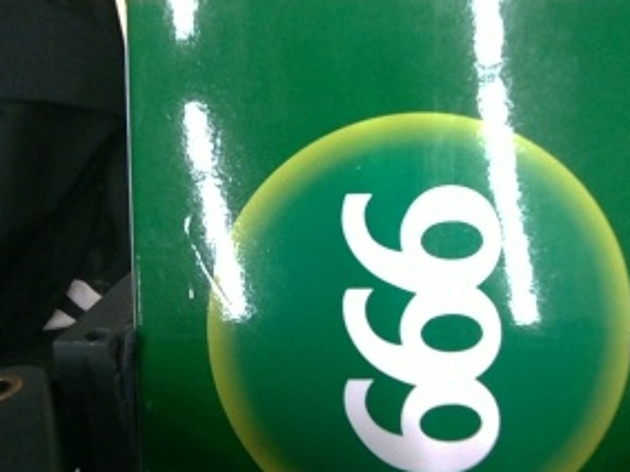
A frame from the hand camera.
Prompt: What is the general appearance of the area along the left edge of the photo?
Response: Dark, mostly black objects.

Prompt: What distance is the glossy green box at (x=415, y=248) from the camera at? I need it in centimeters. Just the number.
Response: 6.3

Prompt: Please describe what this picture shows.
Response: The picture shows a close view of a glossy green surface, resembling a box or package, printed with a yellow-edged circle and large white numerals turned on their side, with dark objects along the left edge.

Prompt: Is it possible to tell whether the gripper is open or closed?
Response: No, it is not clear.

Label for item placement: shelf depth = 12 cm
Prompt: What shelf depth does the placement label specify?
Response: The label specifies a shelf depth of 12 cm.

